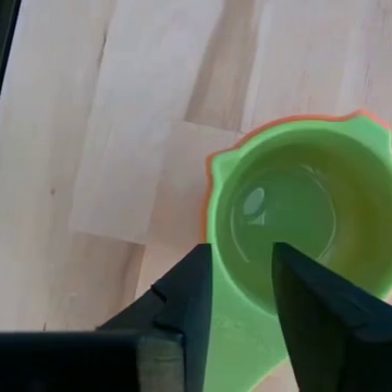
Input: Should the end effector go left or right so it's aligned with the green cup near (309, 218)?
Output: Right for the green cup near (309, 218).
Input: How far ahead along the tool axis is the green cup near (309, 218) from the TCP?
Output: Looks like 65 millimetres.
